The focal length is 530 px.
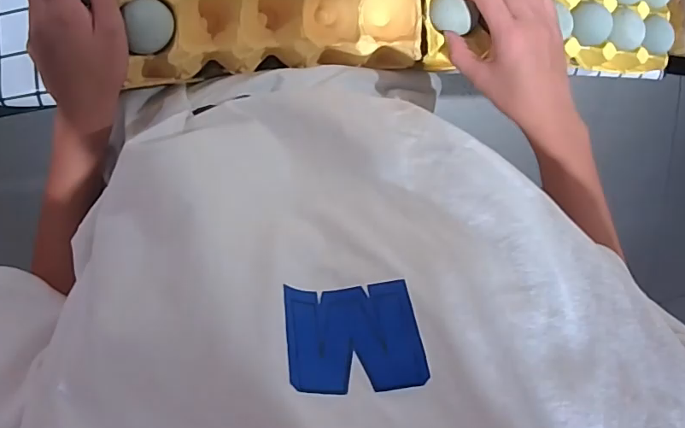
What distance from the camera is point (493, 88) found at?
38.6 centimetres

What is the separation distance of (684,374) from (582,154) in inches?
9.14

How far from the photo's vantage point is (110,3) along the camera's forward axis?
319 millimetres

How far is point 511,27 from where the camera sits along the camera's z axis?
35.2 cm

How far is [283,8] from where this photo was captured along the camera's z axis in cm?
40.4

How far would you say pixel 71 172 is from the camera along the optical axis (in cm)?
34.5

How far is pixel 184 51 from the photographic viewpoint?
1.222 feet

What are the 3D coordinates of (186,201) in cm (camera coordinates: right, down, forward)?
(-6.9, -0.6, 22.5)

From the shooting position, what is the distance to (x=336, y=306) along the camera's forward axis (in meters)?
0.207

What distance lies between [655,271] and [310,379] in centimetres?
221.6

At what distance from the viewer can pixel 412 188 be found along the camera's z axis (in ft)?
0.895

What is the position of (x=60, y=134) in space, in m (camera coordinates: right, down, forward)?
(-0.208, -0.059, 0.344)

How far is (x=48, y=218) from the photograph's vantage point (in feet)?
1.146

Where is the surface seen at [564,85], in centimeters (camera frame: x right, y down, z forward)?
(17.2, -10.1, 37.3)

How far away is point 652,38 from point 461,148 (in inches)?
13.85
